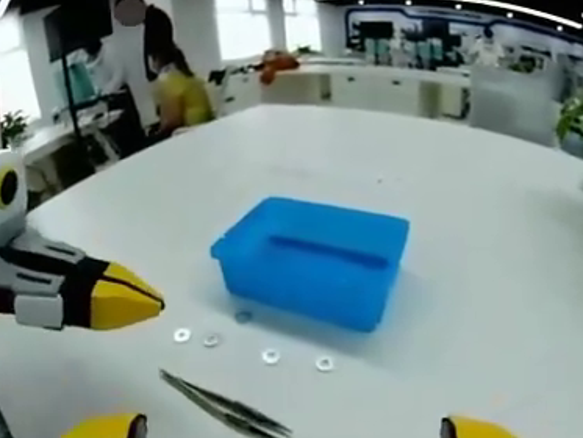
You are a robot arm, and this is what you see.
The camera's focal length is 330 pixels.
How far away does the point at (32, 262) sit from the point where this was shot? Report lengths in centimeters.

17.5 centimeters

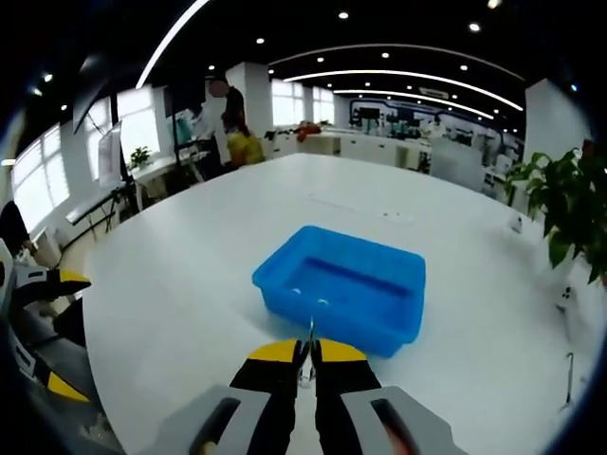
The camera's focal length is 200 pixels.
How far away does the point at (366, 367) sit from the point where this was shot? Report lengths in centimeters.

6.9 centimeters

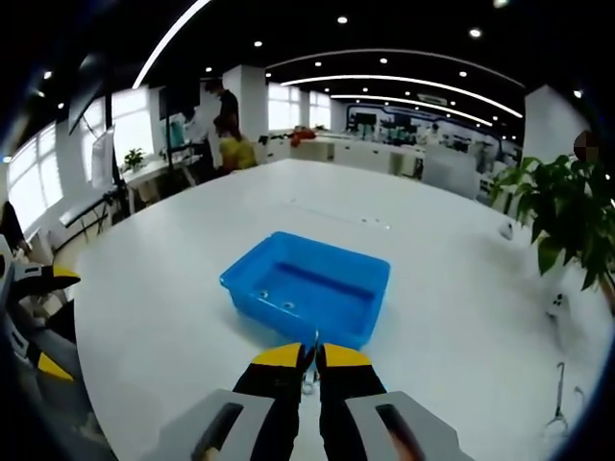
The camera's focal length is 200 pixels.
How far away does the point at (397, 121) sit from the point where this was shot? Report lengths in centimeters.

415.8 centimeters

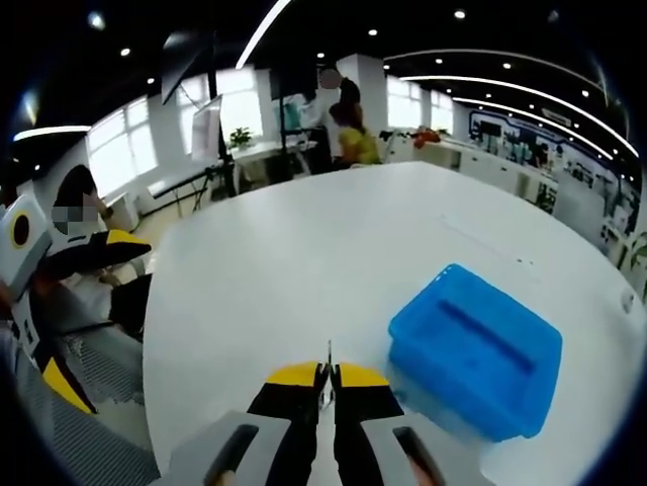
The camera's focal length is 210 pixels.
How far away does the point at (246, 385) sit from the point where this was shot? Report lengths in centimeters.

16.6 centimeters

